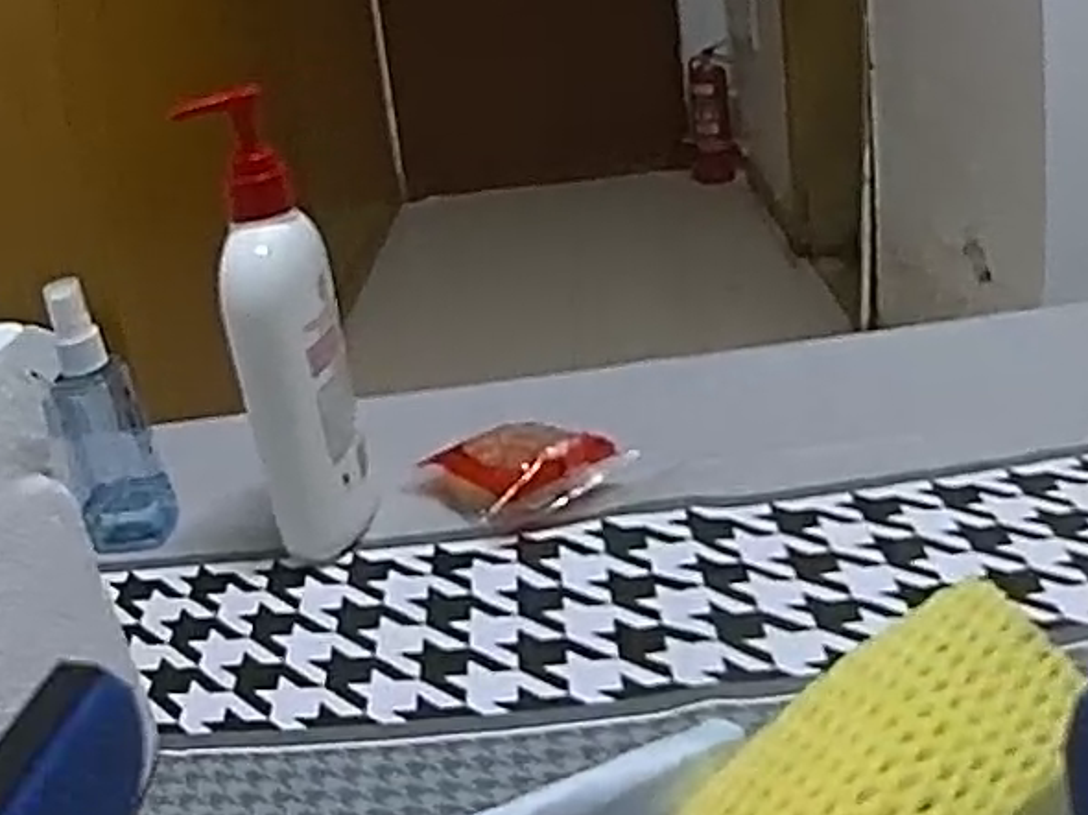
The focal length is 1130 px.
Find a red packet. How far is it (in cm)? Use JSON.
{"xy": [528, 472], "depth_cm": 47.8}
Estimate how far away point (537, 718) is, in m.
0.37
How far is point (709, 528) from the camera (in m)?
0.47
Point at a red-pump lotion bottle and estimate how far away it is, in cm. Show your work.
Location: (288, 371)
Edge pixels: (230, 86), (333, 555)
Apparent size = √((333 − 230)² + (555 − 86)²) = 480 px
Real size ≈ 20.0 cm
Depth = focal length × real size / apparent size = 1130 × 20.0 / 480 = 47.1 cm
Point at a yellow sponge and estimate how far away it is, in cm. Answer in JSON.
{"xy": [878, 786], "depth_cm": 26.3}
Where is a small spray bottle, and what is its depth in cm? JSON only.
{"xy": [104, 454], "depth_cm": 48.2}
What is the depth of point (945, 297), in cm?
186.2
